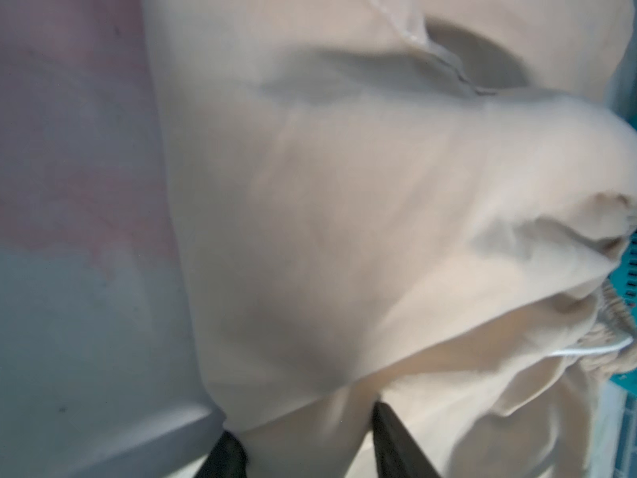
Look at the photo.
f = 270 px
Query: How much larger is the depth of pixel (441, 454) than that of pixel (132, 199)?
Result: 0.053 m
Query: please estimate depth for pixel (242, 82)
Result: 0.064 m
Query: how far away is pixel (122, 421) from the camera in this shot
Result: 0.073 m
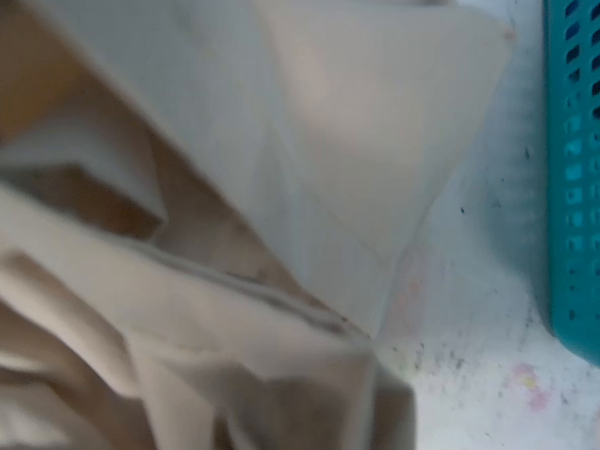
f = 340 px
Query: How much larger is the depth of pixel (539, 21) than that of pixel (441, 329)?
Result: 0.029 m
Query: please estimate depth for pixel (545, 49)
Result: 0.198 m
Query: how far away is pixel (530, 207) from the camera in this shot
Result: 0.189 m
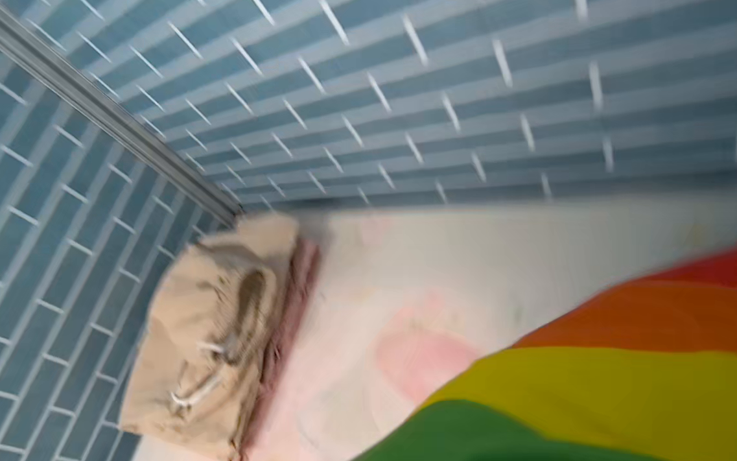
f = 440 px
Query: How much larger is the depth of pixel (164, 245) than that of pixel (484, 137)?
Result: 0.279 m
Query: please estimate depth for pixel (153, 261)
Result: 0.730 m
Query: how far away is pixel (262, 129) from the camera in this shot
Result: 0.594 m
